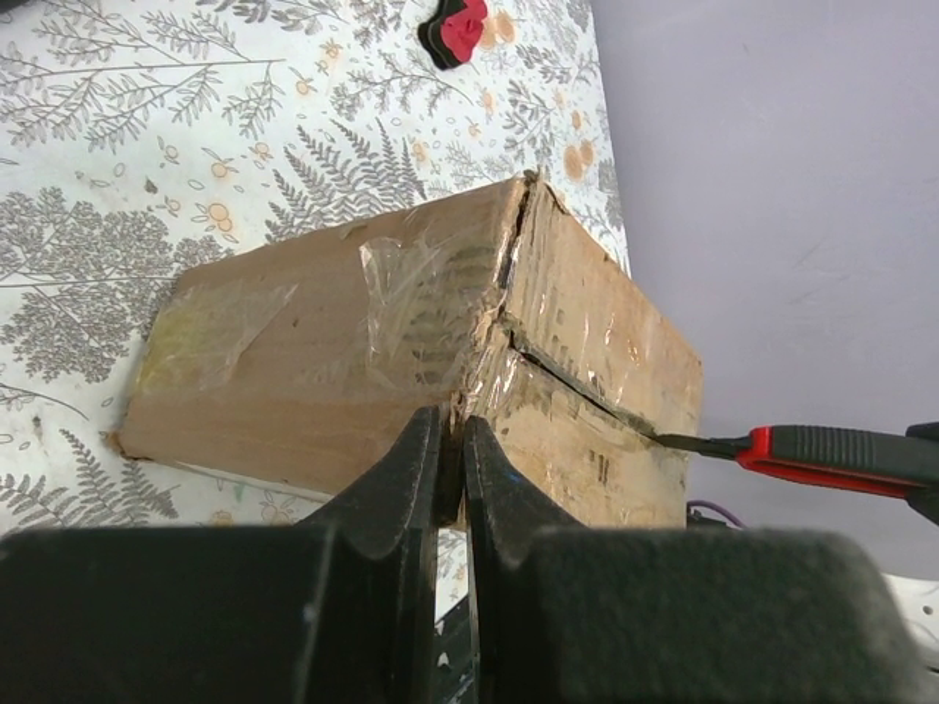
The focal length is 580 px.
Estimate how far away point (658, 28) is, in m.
0.693
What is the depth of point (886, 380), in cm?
64.6
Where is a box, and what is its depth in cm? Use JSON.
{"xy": [295, 351], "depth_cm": 19.5}
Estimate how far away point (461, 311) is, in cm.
15.4
